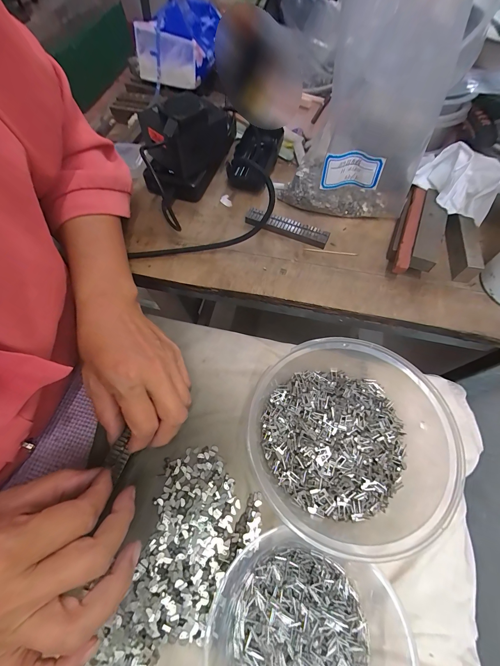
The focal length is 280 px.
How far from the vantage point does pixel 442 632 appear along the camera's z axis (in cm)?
19.7

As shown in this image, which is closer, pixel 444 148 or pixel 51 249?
pixel 51 249

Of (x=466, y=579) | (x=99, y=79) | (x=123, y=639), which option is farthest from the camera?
(x=99, y=79)

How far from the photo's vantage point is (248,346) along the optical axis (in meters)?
0.296

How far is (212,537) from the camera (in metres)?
0.216

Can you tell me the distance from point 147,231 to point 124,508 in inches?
10.99

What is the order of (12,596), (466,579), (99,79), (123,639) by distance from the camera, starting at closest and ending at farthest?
(12,596)
(123,639)
(466,579)
(99,79)

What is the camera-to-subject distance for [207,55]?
0.383 meters

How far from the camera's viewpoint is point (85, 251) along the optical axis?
23.5 centimetres

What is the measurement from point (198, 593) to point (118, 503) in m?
0.090

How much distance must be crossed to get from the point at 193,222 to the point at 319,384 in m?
0.241

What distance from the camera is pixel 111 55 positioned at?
0.528 m

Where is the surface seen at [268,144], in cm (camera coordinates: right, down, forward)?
(2.5, -25.9, 38.1)

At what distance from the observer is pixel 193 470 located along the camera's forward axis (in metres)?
0.239

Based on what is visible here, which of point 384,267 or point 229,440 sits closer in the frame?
point 229,440

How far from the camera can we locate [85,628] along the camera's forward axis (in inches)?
5.59

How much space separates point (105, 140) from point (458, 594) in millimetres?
494

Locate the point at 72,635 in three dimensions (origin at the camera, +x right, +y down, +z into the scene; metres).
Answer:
(-0.089, 0.151, 0.138)

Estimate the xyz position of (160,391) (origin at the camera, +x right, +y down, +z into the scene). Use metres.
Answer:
(-0.067, 0.044, 0.209)

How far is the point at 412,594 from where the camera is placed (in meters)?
0.206

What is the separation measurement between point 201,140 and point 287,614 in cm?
44.4

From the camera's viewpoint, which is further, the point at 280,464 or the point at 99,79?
the point at 99,79

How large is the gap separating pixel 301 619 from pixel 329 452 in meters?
0.112
